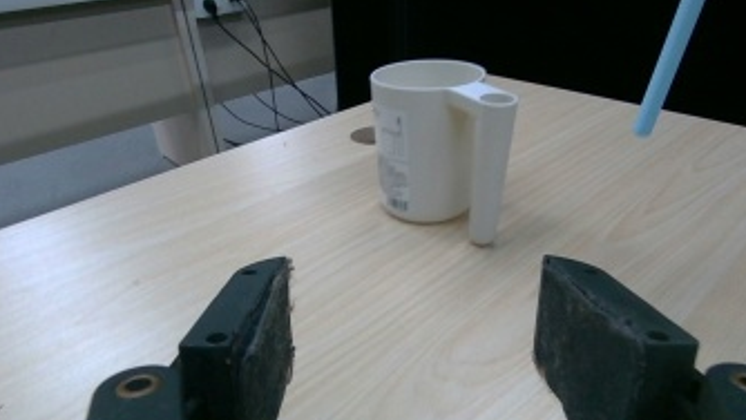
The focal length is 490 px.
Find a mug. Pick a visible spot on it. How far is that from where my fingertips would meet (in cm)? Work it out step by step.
Where the fingertips would meet: at (418, 289), depth: about 11.4 cm
Mug: at (429, 139), depth: about 30.5 cm
Forward = object depth - fingertip depth = 30.5 - 11.4 = 19.1 cm
Right of the fingertips: about 2.3 cm
Down from the fingertips: about -8.1 cm
Total distance = sqrt(forward^2 + right^2 + down^2) = sqrt(19.1^2 + 2.3^2 + (-8.1)^2) = 20.9 cm
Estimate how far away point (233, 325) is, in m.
0.074
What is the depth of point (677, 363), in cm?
6.8
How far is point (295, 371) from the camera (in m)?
0.243
